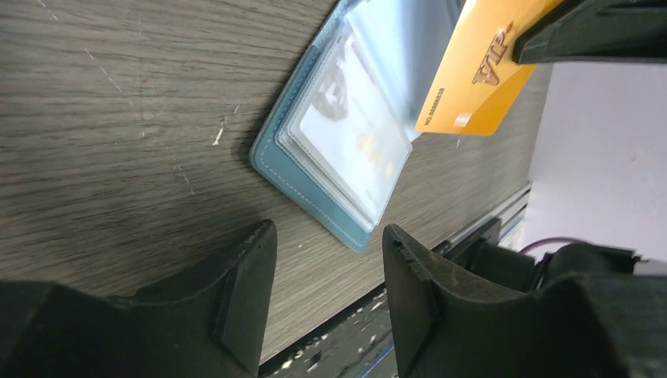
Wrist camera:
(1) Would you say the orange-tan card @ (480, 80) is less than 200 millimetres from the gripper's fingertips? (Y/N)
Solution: Y
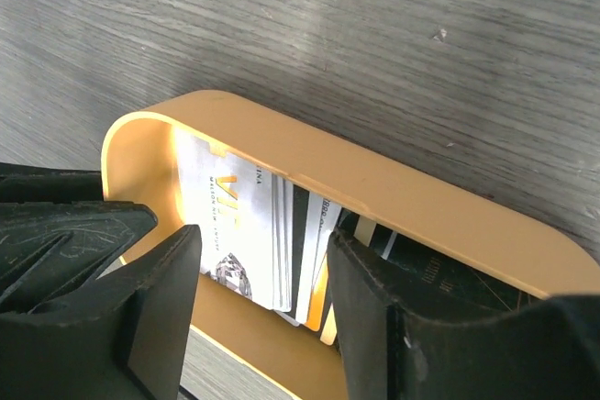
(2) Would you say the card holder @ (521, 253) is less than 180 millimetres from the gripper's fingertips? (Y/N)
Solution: Y
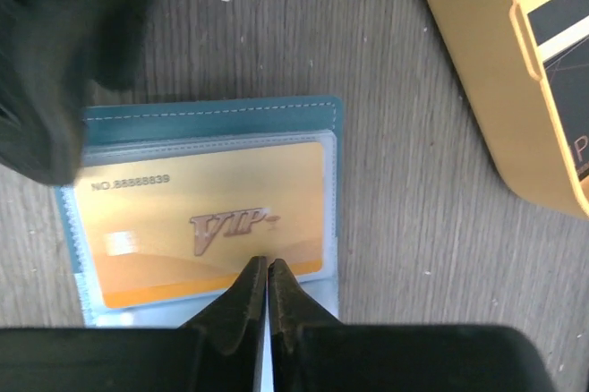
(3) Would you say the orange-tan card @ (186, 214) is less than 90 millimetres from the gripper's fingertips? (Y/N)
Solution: Y
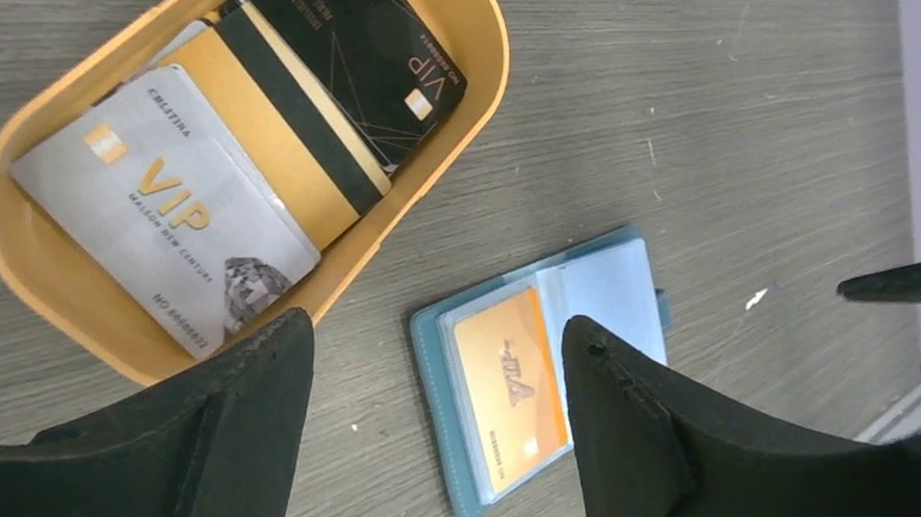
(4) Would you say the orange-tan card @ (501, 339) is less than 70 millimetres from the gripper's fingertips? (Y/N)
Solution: N
